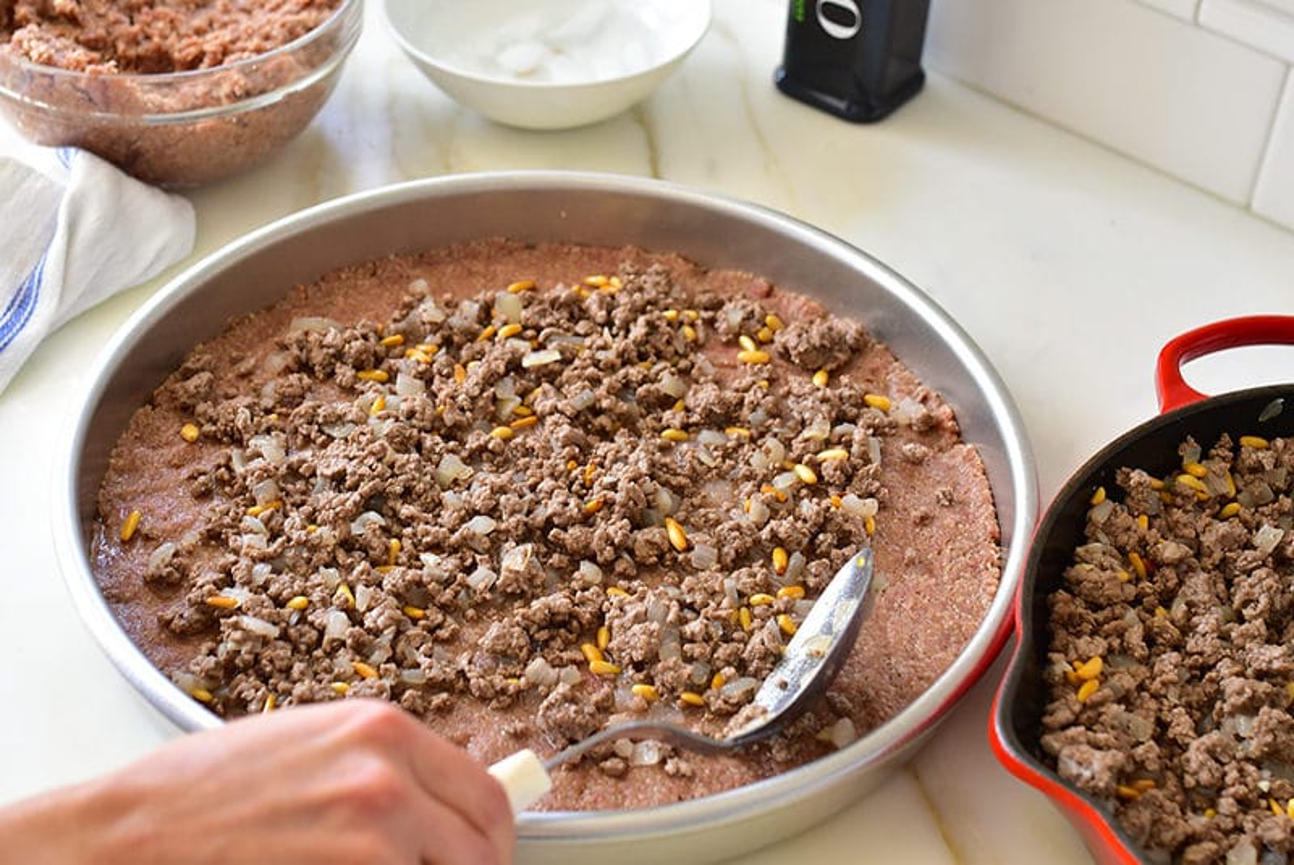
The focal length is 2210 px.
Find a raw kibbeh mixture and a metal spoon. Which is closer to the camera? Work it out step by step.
Raw kibbeh mixture: pixel (547, 511), depth ≈ 84.1 cm
Metal spoon: pixel (764, 707), depth ≈ 76.3 cm
Depths: 76.3 < 84.1
Answer: metal spoon
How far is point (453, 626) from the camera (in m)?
0.803
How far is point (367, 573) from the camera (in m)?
0.819
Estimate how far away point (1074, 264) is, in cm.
97.8
